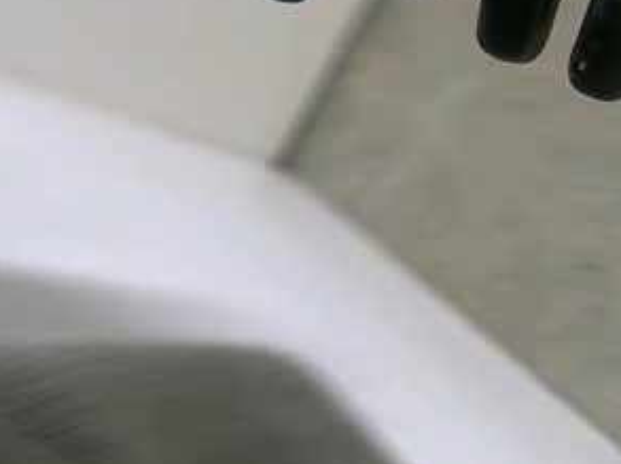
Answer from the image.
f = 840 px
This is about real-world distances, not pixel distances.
Measured point to point, the spot at pixel (x=255, y=109) and the spot at pixel (x=308, y=191) are 104 mm apart.
Behind the spot at pixel (x=346, y=384), at a greater camera distance, sits the spot at pixel (x=255, y=109), by 381 mm.
When the spot at pixel (x=308, y=191) and the spot at pixel (x=83, y=58) are compared by distance to the camera, the closer is the spot at pixel (x=83, y=58).
In this image, the depth of the spot at pixel (x=444, y=316) is roughly 724 mm.
The depth of the spot at pixel (x=494, y=223) is 752 mm.
